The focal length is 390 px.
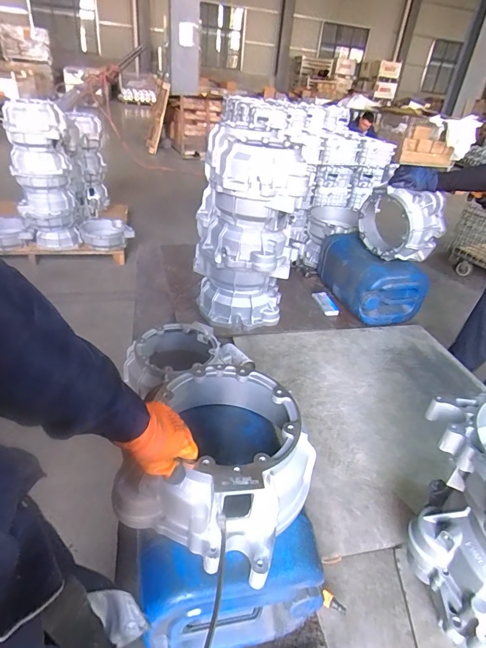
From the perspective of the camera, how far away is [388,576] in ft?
2.434

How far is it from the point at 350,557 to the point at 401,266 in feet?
3.469

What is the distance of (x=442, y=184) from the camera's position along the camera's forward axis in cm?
122.6

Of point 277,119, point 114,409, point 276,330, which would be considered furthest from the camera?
point 277,119

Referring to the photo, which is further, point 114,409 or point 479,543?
point 479,543

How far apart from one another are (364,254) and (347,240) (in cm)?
13.9

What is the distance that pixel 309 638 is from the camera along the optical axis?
2.150 ft

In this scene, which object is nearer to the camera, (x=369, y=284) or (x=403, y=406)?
(x=403, y=406)

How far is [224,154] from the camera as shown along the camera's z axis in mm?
1206

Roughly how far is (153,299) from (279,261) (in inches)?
21.62

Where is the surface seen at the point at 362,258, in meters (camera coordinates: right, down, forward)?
(0.460, -0.253, 1.494)

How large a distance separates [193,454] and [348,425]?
0.635 m

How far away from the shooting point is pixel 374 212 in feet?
4.702

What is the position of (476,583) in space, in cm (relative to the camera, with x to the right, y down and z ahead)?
(34.8, 38.7, 57.6)

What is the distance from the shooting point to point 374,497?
34.42 inches

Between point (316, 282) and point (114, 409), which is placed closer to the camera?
point (114, 409)

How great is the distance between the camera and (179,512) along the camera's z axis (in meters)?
0.549

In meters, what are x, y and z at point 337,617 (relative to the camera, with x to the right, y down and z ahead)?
(0.165, 0.512, 0.675)

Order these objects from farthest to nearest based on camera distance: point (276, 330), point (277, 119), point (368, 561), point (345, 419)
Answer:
1. point (277, 119)
2. point (276, 330)
3. point (345, 419)
4. point (368, 561)

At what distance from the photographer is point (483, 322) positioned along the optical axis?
1.351 meters

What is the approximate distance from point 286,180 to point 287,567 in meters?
1.003

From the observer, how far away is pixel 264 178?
1154mm

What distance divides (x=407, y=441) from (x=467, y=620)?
0.478m
